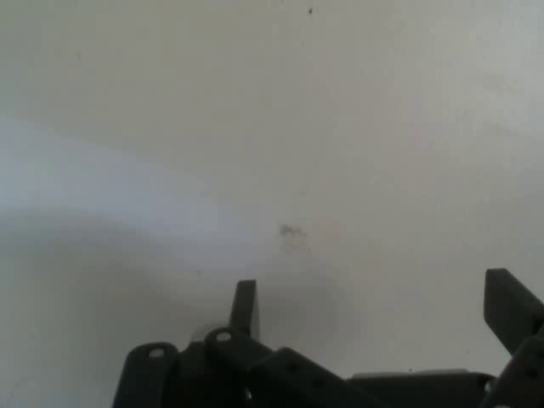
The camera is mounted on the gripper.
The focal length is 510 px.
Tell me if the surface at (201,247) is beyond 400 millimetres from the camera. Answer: No.
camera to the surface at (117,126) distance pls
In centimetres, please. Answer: ~31.1 centimetres.
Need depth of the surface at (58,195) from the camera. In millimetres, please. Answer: ~317 millimetres.
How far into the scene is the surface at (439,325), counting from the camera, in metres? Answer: ~0.321 metres.
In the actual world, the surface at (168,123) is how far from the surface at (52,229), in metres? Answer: ~0.098 metres.
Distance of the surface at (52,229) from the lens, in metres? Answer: ~0.319 metres.
